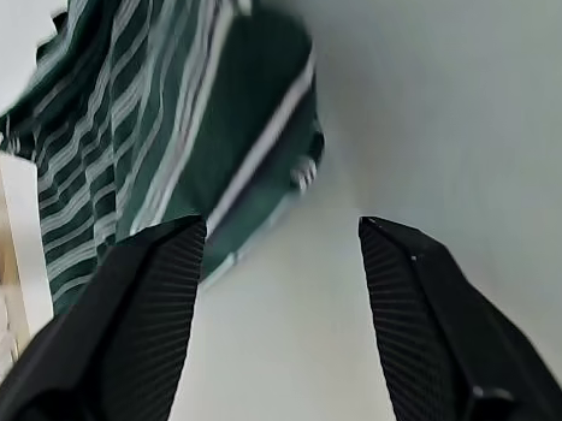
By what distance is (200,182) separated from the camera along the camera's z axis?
0.123m

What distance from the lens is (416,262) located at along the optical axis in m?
0.066

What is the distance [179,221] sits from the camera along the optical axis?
0.291 feet

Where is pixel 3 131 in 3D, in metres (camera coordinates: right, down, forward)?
(-0.201, -0.057, 0.270)

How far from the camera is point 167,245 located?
2.97 inches

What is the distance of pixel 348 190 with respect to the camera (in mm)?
108

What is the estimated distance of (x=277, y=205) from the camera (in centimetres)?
12.2

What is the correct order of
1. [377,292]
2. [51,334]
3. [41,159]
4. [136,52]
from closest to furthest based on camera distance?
1. [51,334]
2. [377,292]
3. [136,52]
4. [41,159]

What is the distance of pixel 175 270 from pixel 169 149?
2.69 inches

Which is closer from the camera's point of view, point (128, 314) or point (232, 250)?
point (128, 314)

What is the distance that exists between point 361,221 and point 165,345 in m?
0.051

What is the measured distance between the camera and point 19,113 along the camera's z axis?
0.265 metres

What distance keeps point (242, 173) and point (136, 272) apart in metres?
0.055

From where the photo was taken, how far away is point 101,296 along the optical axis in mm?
61

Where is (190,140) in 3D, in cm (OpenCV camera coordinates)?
(-3.0, -2.3, 12.1)

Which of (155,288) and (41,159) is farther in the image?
(41,159)

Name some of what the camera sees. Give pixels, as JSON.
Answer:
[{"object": "T-shirt", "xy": [145, 130]}]

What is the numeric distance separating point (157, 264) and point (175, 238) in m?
0.011
